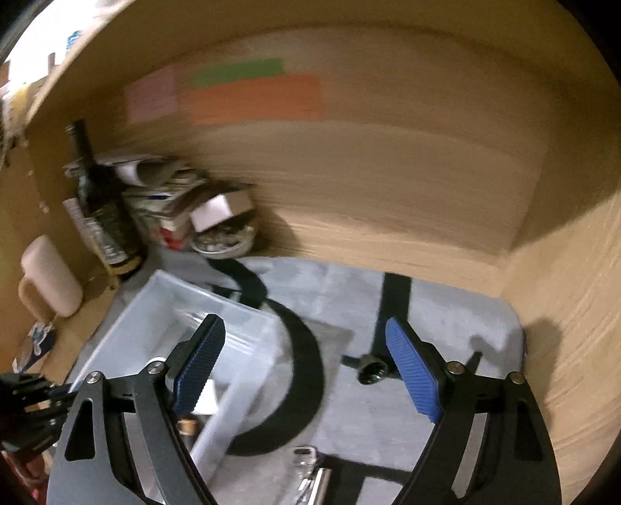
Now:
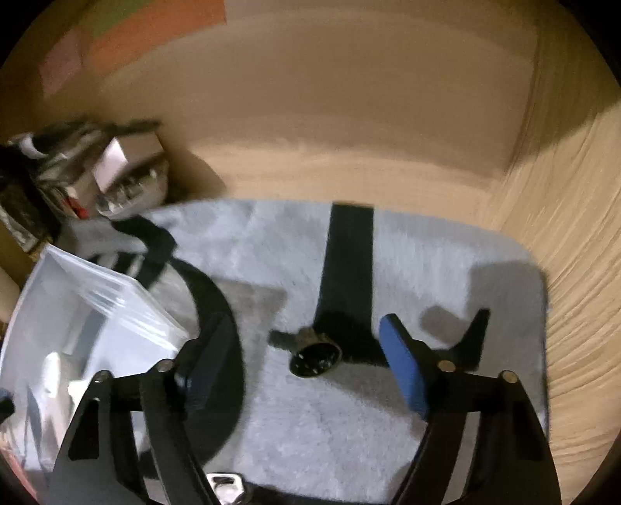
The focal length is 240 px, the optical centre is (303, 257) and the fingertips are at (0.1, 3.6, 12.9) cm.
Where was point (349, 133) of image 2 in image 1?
[402, 219]
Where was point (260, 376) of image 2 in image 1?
[334, 383]
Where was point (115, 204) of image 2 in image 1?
[213, 246]
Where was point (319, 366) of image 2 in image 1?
[372, 378]
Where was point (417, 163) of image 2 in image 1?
[446, 244]
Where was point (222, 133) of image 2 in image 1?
[307, 206]
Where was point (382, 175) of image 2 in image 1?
[420, 252]
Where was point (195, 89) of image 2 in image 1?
[290, 167]
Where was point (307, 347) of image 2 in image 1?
[366, 366]
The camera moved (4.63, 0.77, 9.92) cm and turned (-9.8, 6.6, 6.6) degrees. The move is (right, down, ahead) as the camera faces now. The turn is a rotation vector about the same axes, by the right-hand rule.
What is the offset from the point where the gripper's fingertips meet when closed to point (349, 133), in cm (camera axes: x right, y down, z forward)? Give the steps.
In image 1: (402, 219)
Lens distortion: too large to triangulate
Estimated depth ≈ 22.7 cm
Right of the camera ≈ 4.8 cm
Down from the camera ≈ -13.1 cm
From the fingertips = (right, down, depth) - fingertips = (4.8, -13.1, 22.7) - (0.1, 3.6, 12.9) = (4.7, -16.7, 9.8) cm
Between the fingers? no
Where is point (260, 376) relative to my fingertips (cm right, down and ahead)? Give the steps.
In image 1: (334, 383)
Lens distortion: too large to triangulate
Estimated depth ≈ 14.2 cm
Right of the camera ≈ -2.8 cm
Down from the camera ≈ 7.8 cm
From the fingertips = (right, down, depth) - fingertips = (-2.8, 7.8, 14.2) - (0.1, 3.6, 12.9) = (-2.9, 4.2, 1.3) cm
Between the fingers? no
